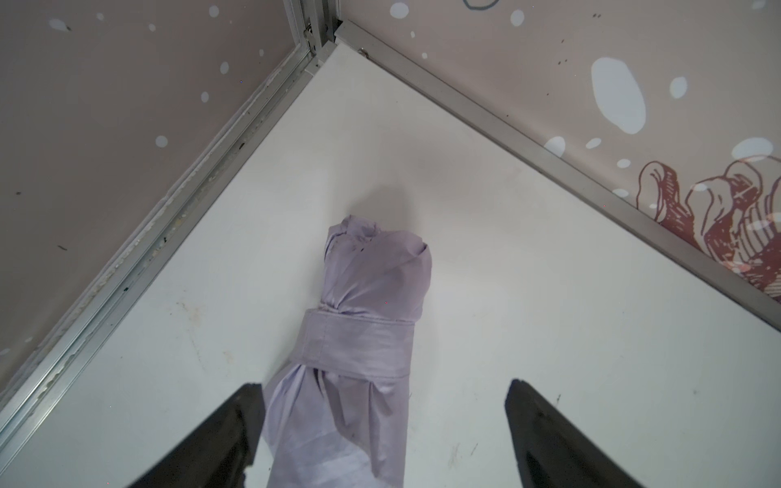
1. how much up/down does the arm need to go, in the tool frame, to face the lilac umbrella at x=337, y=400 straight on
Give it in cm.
5.1 cm down.
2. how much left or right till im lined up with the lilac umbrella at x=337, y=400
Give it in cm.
2.6 cm to the left.
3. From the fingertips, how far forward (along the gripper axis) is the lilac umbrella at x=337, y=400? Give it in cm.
About 3.2 cm.
